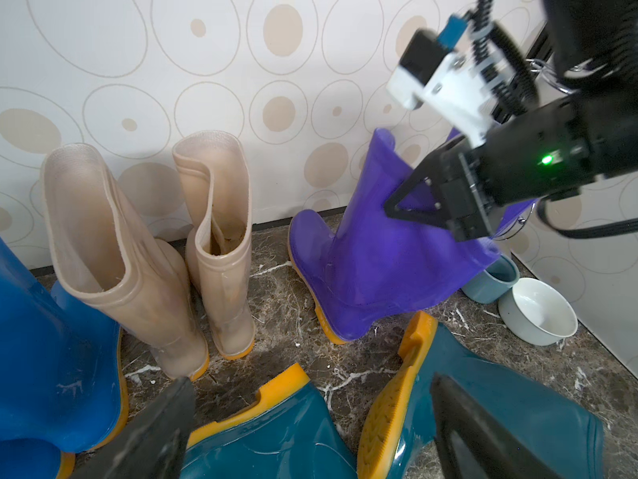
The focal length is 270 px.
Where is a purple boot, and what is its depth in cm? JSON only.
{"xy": [370, 266], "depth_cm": 31.2}
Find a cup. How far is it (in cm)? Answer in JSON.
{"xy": [491, 278], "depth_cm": 47.0}
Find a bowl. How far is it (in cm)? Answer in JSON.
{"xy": [536, 310], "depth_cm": 51.6}
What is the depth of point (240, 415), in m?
0.303
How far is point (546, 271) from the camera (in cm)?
63.2
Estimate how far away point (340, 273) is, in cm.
35.6
